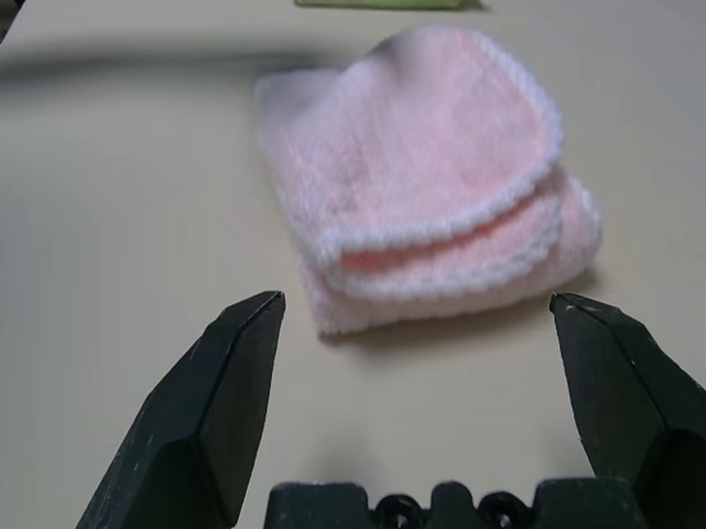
Looking through the camera, the spot at pixel (13, 330) is about seven inches away.
Looking through the camera, the spot at pixel (57, 271) is about eight inches away.
Looking through the camera, the spot at pixel (149, 385) is about seven inches away.
Looking through the camera, the spot at pixel (335, 248) is about seven inches away.
Looking through the camera, the spot at pixel (677, 224) is about ten inches away.
